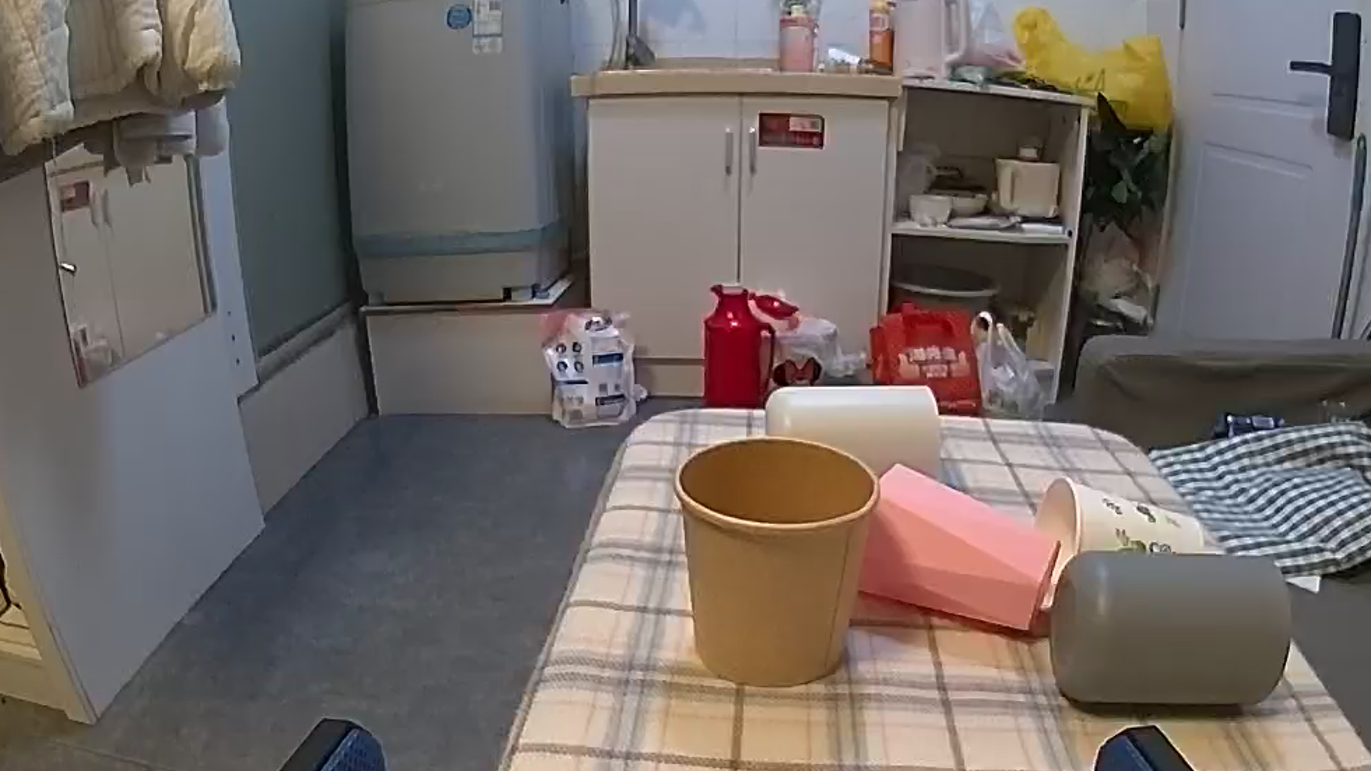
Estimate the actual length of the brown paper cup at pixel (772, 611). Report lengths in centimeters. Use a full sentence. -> The longest visible dimension of the brown paper cup at pixel (772, 611) is 11.6cm.
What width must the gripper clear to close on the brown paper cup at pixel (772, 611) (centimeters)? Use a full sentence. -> The estimated width of the brown paper cup at pixel (772, 611) is 7.3cm.
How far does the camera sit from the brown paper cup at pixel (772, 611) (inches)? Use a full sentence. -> Relative to the camera, the brown paper cup at pixel (772, 611) sits at a depth of 14.1in.
